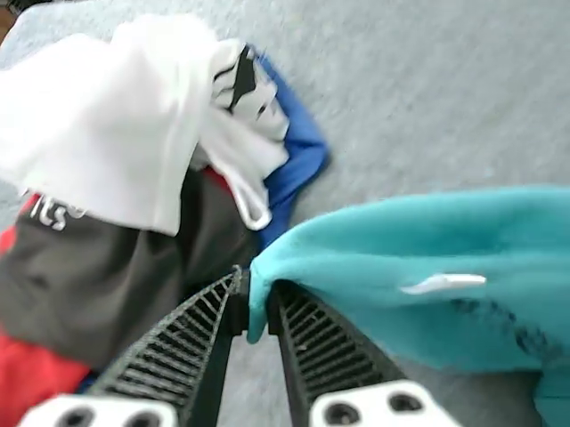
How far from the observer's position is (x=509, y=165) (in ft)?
0.86

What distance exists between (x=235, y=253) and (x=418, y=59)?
212 millimetres

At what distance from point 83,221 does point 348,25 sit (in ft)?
0.90

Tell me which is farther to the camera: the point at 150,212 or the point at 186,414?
the point at 150,212

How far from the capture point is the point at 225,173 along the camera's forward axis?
0.25 meters

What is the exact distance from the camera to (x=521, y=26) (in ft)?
1.02

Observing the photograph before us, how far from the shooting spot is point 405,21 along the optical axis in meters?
0.34

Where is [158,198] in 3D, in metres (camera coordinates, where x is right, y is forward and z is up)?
(-0.062, 0.216, 0.006)

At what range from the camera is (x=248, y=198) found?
0.25 meters

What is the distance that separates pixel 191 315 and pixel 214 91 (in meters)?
0.18

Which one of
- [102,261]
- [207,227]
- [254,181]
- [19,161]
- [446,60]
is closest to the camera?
[19,161]

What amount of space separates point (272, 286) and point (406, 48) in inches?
10.87

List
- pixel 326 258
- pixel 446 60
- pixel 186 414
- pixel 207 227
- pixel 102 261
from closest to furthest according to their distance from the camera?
1. pixel 186 414
2. pixel 326 258
3. pixel 102 261
4. pixel 207 227
5. pixel 446 60

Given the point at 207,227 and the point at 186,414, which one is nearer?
the point at 186,414

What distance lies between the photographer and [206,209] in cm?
24.1

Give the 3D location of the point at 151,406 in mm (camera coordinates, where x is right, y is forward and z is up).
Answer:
(-22, 73, -35)

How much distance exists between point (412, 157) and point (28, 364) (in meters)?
0.27

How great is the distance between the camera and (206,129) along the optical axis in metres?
0.25

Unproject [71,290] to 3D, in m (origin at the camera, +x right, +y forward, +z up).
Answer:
(-0.104, 0.209, -0.041)

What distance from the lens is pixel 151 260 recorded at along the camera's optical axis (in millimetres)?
213

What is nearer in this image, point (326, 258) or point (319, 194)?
point (326, 258)

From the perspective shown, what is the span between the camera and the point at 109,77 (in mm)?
199

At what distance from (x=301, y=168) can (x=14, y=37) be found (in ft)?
1.37
